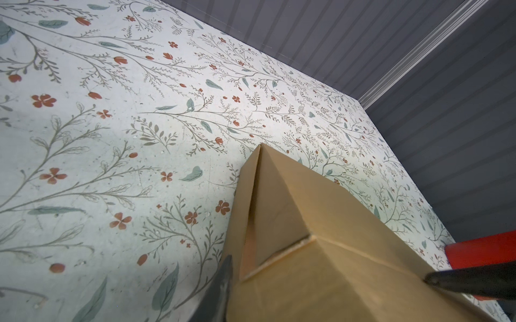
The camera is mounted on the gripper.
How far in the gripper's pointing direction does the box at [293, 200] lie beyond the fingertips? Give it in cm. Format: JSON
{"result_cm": 2.5}
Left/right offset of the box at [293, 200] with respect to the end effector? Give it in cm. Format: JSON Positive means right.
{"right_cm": 2.2}
